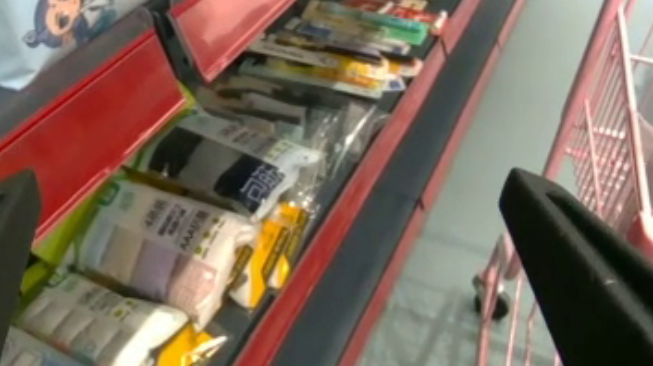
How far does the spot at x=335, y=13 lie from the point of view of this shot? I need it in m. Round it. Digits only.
1.16
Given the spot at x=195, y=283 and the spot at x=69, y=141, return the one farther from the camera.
spot at x=195, y=283
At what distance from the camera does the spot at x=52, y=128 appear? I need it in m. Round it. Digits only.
0.23
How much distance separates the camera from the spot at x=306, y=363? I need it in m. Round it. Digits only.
1.02
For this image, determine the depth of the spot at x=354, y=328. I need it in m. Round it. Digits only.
1.10
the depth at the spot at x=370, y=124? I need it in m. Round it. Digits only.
0.91
